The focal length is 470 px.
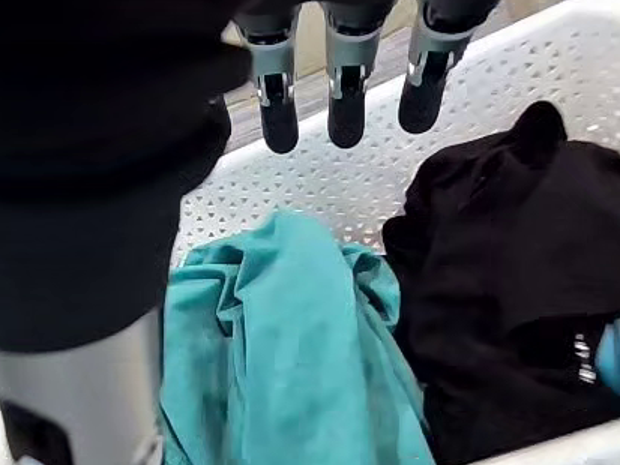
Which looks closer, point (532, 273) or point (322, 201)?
point (532, 273)

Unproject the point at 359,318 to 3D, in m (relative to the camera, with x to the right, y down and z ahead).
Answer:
(0.028, 0.049, 0.273)

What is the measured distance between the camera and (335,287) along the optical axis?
27.7 centimetres

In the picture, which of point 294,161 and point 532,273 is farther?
point 294,161

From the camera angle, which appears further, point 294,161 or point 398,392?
point 294,161

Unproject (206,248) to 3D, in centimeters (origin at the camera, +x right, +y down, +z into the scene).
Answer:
(-7.3, 1.1, 32.7)

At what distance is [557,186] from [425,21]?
17.0cm

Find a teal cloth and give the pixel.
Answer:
(270, 392)

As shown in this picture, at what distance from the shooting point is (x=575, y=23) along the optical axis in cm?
30.8

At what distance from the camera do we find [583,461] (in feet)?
0.469

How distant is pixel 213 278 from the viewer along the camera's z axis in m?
0.309

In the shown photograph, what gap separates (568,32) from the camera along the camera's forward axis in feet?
1.031

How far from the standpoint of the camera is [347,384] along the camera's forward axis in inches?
9.46

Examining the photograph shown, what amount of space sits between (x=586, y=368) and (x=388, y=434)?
0.309ft

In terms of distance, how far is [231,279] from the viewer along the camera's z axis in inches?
11.91

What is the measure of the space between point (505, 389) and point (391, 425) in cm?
5.7

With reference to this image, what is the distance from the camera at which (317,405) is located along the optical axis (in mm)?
237

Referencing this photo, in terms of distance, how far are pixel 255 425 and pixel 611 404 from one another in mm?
158
